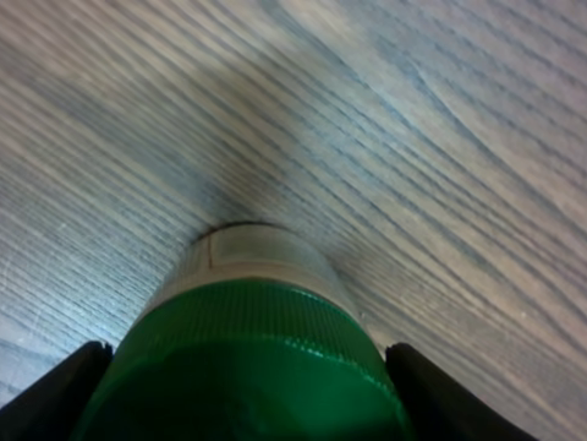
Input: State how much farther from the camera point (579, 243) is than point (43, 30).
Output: Around 1.2 inches.
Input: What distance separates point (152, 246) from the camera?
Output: Around 5.7 inches.
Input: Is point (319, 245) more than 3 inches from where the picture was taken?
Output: Yes.
